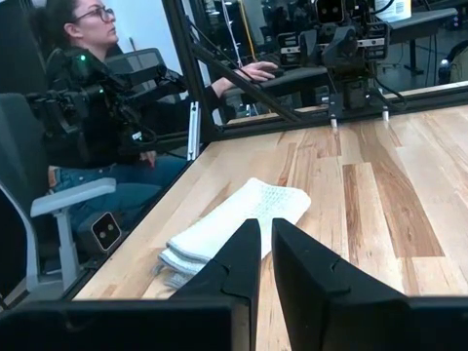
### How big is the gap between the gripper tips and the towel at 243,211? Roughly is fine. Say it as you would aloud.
three hundred thirty-five millimetres

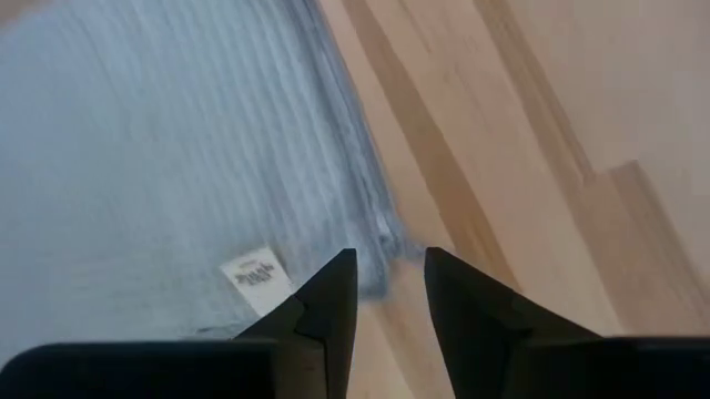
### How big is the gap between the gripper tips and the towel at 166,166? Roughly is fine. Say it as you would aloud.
one hundred thirty-three millimetres

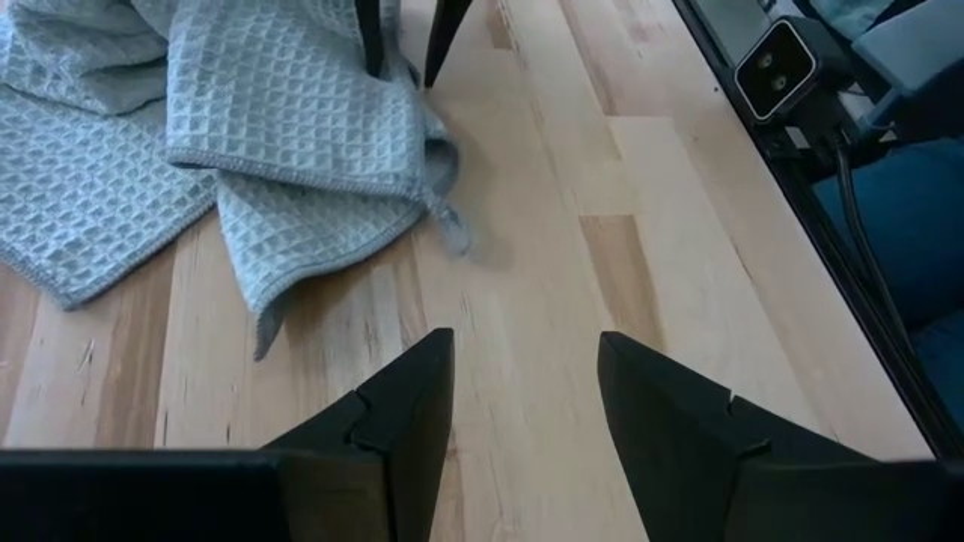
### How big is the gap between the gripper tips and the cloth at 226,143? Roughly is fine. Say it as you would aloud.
one hundred sixty-six millimetres

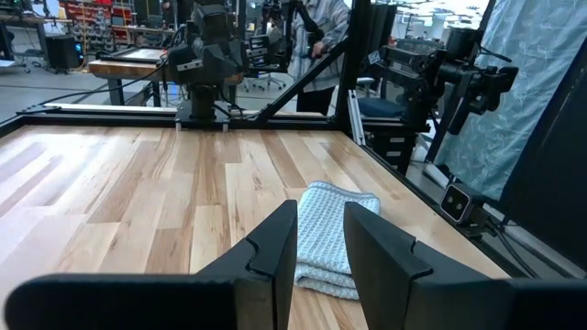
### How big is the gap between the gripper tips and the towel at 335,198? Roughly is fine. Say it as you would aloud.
three hundred fifteen millimetres

